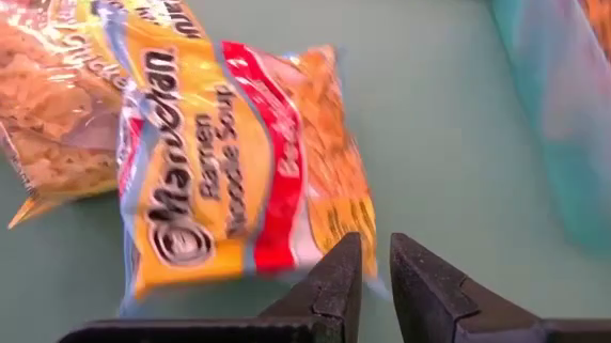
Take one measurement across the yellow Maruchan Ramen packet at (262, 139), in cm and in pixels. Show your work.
Actual span ≈ 10.0 cm
Edge pixels: (118, 154), (347, 131)
Span in pixels = √((347 − 118)² + (154 − 131)²) = 230 px
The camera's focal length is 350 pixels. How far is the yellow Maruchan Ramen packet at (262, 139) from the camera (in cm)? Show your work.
Depth = focal length × actual span ÷ span in pixels = 350 × 10.0 ÷ 230 = 15.2 cm
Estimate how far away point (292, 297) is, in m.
0.066
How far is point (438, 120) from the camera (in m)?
0.237
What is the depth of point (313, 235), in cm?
15.0
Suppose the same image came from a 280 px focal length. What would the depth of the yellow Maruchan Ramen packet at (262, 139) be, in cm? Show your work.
Depth = focal length × actual span ÷ span in pixels = 280 × 10.0 ÷ 230 = 12.2 cm
